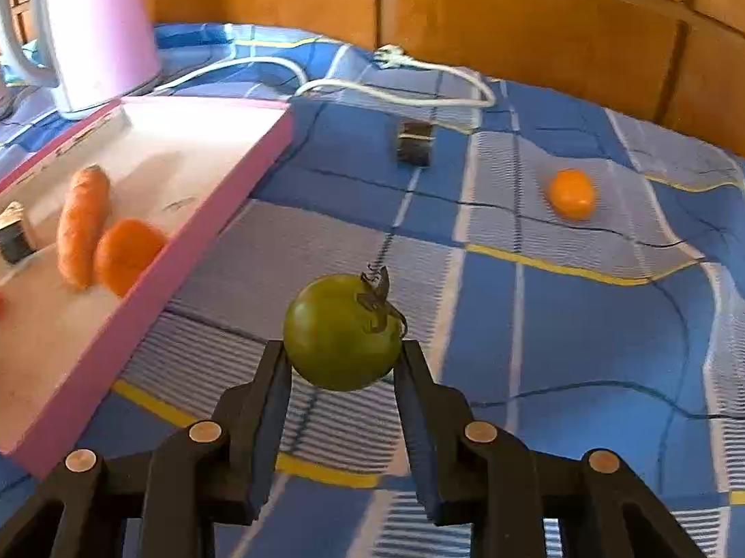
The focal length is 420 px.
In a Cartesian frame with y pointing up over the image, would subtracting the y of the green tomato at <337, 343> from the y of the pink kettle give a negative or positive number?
Positive
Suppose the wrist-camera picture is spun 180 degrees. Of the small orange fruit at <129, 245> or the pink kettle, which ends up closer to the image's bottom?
The pink kettle
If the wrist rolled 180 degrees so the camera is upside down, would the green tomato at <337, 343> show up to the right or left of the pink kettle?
Left
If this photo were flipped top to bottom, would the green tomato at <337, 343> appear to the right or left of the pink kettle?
Right
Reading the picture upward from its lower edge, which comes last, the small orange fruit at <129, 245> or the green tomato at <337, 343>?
The small orange fruit
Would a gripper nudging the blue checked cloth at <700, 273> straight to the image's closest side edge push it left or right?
Right
